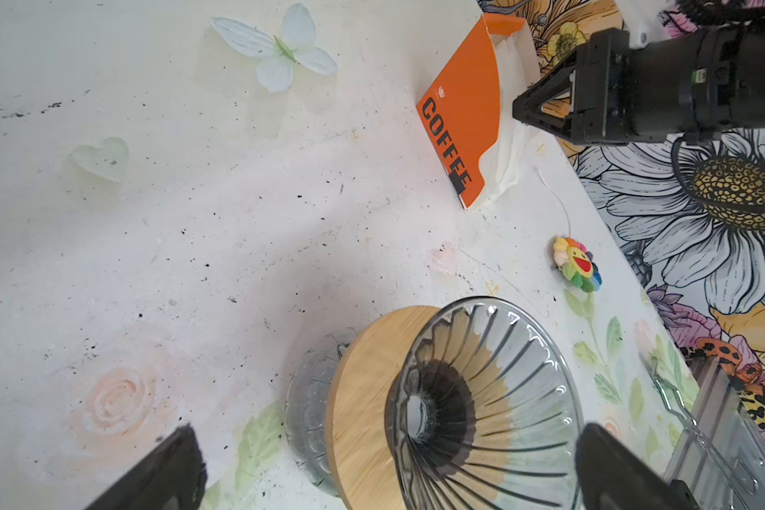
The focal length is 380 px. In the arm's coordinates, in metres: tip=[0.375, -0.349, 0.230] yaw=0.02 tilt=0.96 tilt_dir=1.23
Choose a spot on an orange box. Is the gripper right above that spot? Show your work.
Orange box: pixel (459, 109)
Where the gripper would land: (249, 426)
Error right in the image ≈ 0.156 m
Error up in the image ≈ 0.266 m
Image right, in the arm's axes = (cos(yaw), sin(yaw)) = (cos(0.02), sin(0.02)) = (1.000, 0.020)
Image up, in the arm's axes = (-sin(yaw), cos(yaw)) = (-0.020, 1.000)
Move = error right × image right + error up × image up = 0.156 × (1.000, 0.020) + 0.266 × (-0.020, 1.000) = (0.151, 0.269) m
Target = tip + move = (0.375, -0.349) + (0.151, 0.269) = (0.526, -0.080) m
Distance to move = √(0.151² + 0.269²) = 0.308 m
Lined up (within 0.02 m)? 0.308 ≥ 0.02, so no
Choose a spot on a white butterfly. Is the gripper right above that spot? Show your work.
White butterfly: pixel (285, 50)
Where the gripper would land: (249, 426)
Error right in the image ≈ -0.009 m (as if seen from straight overhead; perspective puts the point's pixel right of the landing spot)
Error up in the image ≈ 0.317 m
Image right, in the arm's axes = (cos(yaw), sin(yaw)) = (cos(0.02), sin(0.02)) = (1.000, 0.020)
Image up, in the arm's axes = (-sin(yaw), cos(yaw)) = (-0.020, 1.000)
Move = error right × image right + error up × image up = -0.009 × (1.000, 0.020) + 0.317 × (-0.020, 1.000) = (-0.015, 0.317) m
Target = tip + move = (0.375, -0.349) + (-0.015, 0.317) = (0.360, -0.032) m
Distance to move = √((-0.015)² + 0.317²) = 0.317 m
Lined up (within 0.02 m)? 0.317 ≥ 0.02, so no
